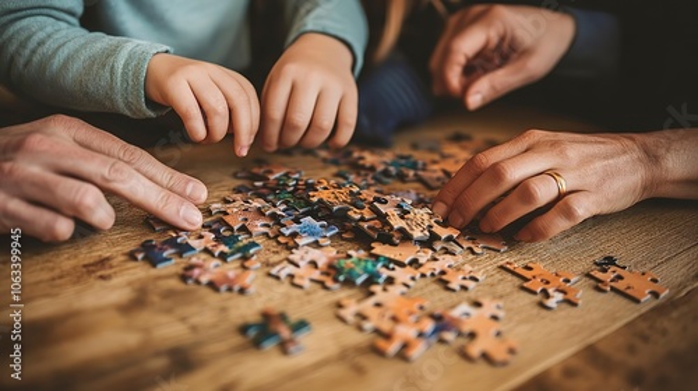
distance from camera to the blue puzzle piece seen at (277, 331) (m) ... 0.476
